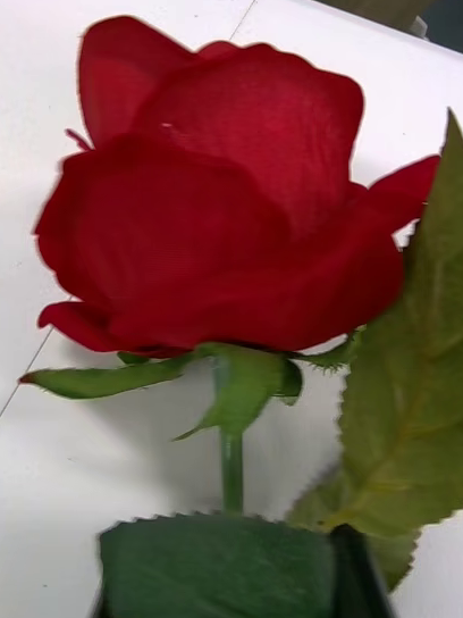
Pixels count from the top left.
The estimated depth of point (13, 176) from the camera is 0.144 m.
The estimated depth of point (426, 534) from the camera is 0.114 m.
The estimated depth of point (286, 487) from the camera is 0.115 m.
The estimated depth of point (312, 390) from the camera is 0.126 m.
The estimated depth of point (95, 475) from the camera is 0.111 m.
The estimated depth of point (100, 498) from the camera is 0.110 m.
